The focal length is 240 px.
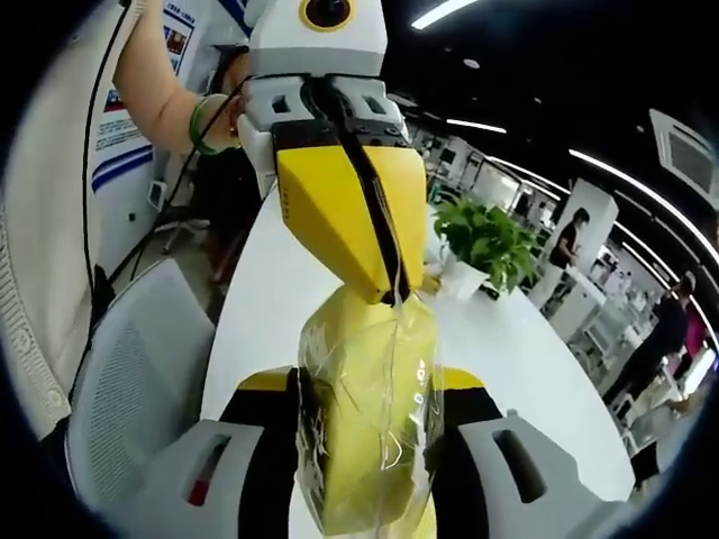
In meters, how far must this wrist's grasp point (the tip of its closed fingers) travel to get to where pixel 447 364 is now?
0.427

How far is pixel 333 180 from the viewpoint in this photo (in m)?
0.065

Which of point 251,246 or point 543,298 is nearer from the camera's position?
point 251,246

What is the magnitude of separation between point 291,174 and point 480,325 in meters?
0.720

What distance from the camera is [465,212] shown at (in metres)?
0.627

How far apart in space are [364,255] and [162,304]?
34.2cm

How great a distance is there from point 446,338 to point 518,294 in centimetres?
64.7

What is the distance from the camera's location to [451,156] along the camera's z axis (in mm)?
4971

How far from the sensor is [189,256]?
60.14 inches

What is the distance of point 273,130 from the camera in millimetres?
72

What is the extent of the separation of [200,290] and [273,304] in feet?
4.018

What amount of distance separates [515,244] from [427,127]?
5.700m

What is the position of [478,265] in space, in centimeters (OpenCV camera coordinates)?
(34.1, 0.0, 63.4)

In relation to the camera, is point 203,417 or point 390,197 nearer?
point 390,197

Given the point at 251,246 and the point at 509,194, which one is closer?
the point at 251,246

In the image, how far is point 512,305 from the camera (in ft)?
2.670

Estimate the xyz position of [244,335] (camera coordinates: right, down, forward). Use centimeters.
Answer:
(-21.4, 12.8, 38.5)

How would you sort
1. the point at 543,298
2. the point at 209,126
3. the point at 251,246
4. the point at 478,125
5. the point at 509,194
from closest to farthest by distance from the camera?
the point at 209,126, the point at 251,246, the point at 543,298, the point at 478,125, the point at 509,194

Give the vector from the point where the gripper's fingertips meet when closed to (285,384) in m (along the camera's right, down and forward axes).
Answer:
(-0.040, -0.010, -0.048)

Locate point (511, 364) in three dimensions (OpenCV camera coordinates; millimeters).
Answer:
(418, 275, 521)

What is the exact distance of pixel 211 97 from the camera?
16.4 cm

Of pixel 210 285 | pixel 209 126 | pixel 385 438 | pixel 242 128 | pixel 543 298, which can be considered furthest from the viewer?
pixel 543 298

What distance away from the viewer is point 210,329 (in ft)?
1.178

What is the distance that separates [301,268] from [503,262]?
0.569m

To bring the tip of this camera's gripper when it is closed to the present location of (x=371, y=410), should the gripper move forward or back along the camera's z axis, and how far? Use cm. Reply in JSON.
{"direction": "back", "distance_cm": 6.5}

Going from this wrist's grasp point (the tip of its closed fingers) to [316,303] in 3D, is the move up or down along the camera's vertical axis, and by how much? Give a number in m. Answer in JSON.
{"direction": "down", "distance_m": 0.030}

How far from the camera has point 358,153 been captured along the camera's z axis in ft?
0.243
